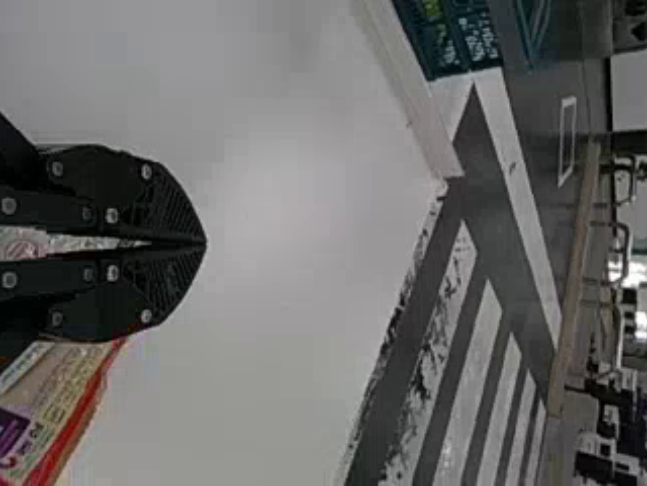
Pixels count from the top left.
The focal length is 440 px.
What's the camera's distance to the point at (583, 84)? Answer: 6.62m
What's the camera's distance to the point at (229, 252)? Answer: 0.40m
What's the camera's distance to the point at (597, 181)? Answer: 7.29m
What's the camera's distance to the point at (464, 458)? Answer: 3.15m
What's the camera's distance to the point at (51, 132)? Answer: 0.28m
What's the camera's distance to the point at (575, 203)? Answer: 6.48m
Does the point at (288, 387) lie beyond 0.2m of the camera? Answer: Yes
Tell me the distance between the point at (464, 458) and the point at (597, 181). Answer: 6.10m
